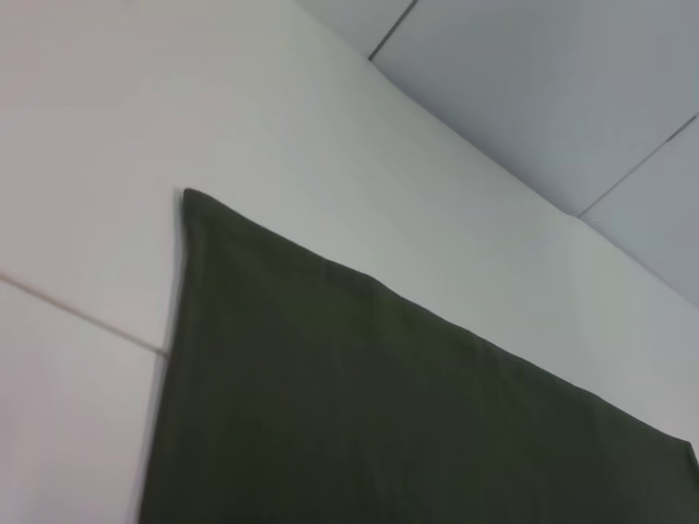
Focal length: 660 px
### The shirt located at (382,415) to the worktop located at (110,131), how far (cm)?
23.1 centimeters

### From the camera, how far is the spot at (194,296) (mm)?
346 millimeters

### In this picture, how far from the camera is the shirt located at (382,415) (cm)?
37.8 centimeters

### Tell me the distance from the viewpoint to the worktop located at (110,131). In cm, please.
39.9 centimeters

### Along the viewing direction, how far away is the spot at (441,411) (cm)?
41.8 centimeters

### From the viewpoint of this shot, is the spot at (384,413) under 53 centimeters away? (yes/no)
yes

